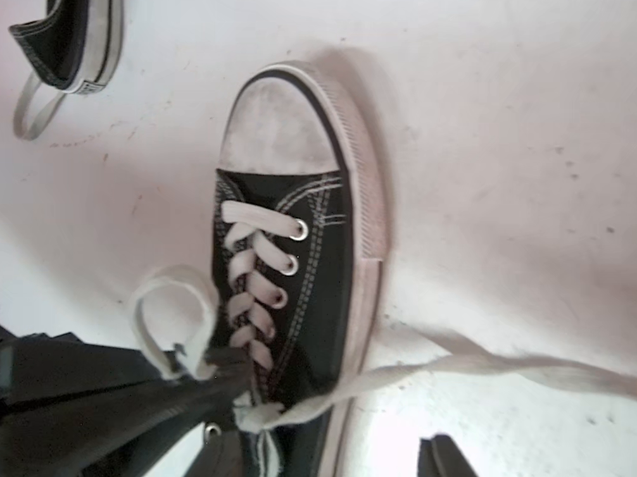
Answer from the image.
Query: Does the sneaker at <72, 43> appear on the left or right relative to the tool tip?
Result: left
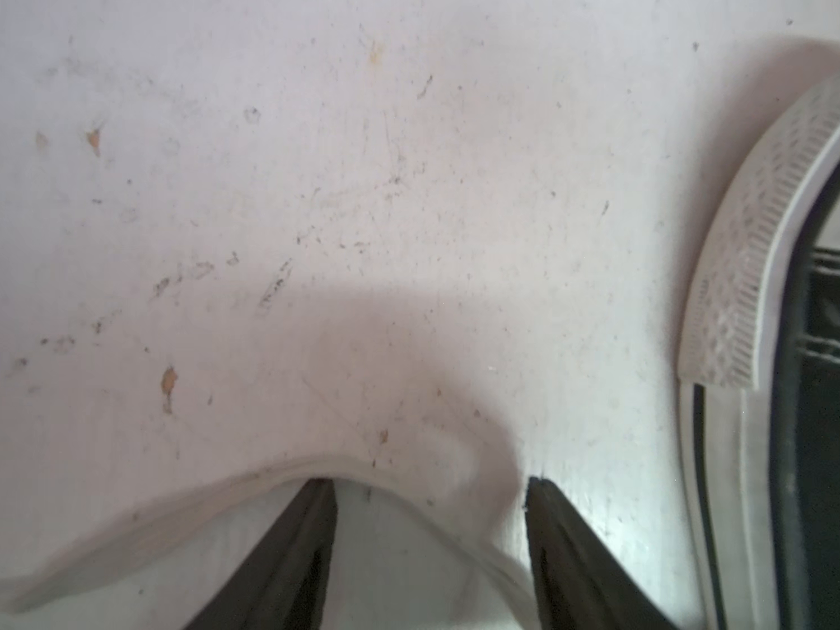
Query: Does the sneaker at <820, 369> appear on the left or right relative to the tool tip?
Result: right
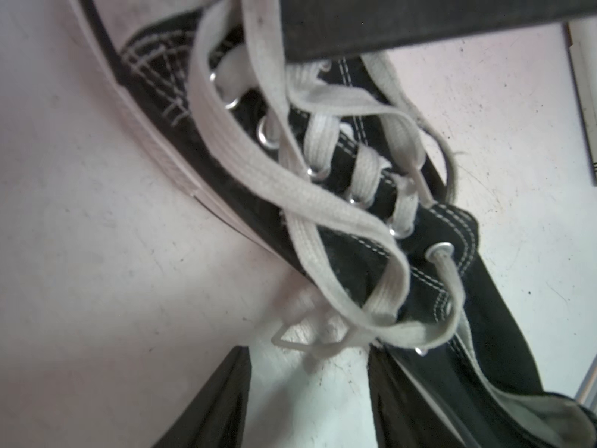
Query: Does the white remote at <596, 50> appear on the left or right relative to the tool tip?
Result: right
